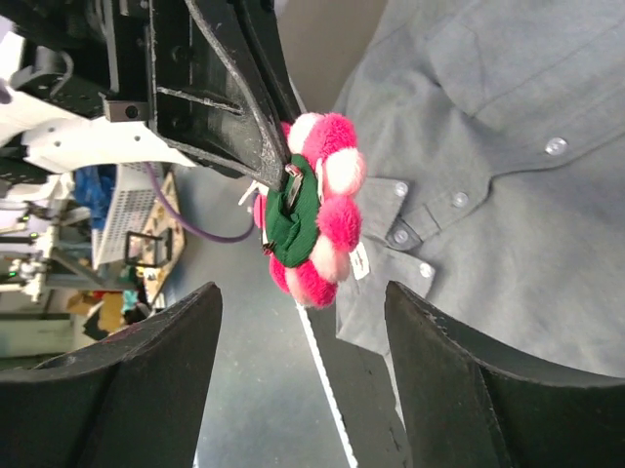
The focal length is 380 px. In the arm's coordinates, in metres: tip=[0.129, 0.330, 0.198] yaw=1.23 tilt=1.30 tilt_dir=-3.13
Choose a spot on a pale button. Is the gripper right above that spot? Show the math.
Pale button: at (557, 146)
Where the gripper would land: (302, 289)
Offset right in the picture ≈ 0.047 m
Offset up in the picture ≈ 0.104 m
Picture right, in the arm's axes = (cos(yaw), sin(yaw)) = (cos(1.23), sin(1.23)) = (0.334, 0.942)
Picture up, in the arm's axes = (-sin(yaw), cos(yaw)) = (-0.942, 0.334)
Move = offset right × picture right + offset up × picture up = 0.047 × (0.334, 0.942) + 0.104 × (-0.942, 0.334) = (-0.082, 0.079) m
Target = tip + move = (0.129, 0.330) + (-0.082, 0.079) = (0.047, 0.409) m
Distance to move = √((-0.082)² + 0.079²) = 0.114 m
Lined up (within 0.02 m)? 0.114 ≥ 0.02, so no
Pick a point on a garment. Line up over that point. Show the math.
Garment: at (484, 106)
Where the gripper would land: (302, 289)
Offset right in the picture ≈ 0.009 m
Offset up in the picture ≈ 0.148 m
Picture right, in the arm's axes = (cos(yaw), sin(yaw)) = (cos(1.23), sin(1.23)) = (0.334, 0.942)
Picture up, in the arm's axes = (-sin(yaw), cos(yaw)) = (-0.942, 0.334)
Move = offset right × picture right + offset up × picture up = 0.009 × (0.334, 0.942) + 0.148 × (-0.942, 0.334) = (-0.136, 0.058) m
Target = tip + move = (0.129, 0.330) + (-0.136, 0.058) = (-0.007, 0.388) m
Distance to move = √((-0.136)² + 0.058²) = 0.148 m
Already lined up (within 0.02 m)? 0.148 ≥ 0.02, so no
